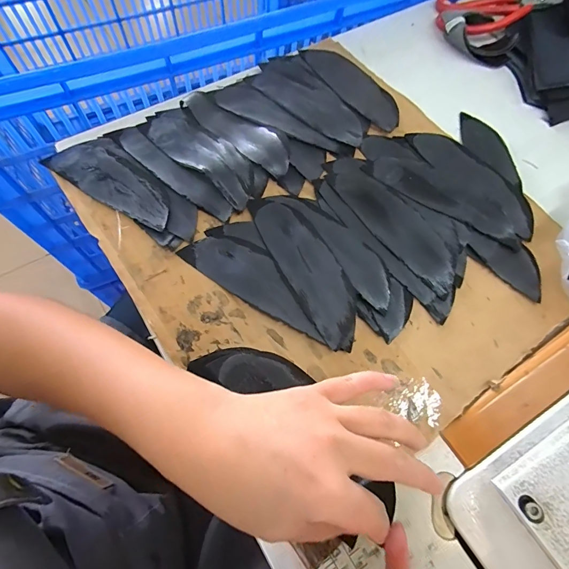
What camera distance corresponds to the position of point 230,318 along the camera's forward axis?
0.29m

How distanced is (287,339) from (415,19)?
464mm

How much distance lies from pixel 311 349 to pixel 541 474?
17.8 cm

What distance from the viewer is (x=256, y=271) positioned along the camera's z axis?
0.990ft

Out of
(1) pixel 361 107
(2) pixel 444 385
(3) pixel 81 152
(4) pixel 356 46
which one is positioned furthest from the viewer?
(4) pixel 356 46

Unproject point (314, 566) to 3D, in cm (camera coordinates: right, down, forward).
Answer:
(1.9, 18.2, 22.8)

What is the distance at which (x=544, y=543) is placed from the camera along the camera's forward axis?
0.23 meters

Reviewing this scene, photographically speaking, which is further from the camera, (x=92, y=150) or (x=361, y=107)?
(x=361, y=107)

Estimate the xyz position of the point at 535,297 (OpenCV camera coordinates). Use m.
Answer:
(0.216, 0.011, 0.304)

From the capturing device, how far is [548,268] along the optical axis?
0.31 metres

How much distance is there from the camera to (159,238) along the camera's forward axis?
0.31 metres

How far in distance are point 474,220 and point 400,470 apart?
238 mm

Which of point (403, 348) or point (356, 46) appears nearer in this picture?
point (403, 348)

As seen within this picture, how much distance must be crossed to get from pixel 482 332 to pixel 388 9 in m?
0.45

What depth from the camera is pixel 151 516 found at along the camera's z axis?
0.35 metres

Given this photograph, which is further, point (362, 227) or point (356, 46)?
point (356, 46)

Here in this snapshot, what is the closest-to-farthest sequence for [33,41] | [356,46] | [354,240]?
1. [354,240]
2. [356,46]
3. [33,41]

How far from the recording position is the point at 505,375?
0.28m

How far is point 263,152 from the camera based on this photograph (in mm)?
343

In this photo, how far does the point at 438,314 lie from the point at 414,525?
15.6 cm

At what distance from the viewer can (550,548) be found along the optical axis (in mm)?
230

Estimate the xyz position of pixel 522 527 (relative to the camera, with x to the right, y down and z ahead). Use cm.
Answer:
(16.2, 16.5, 24.0)

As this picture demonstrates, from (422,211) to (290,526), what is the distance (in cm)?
27.6
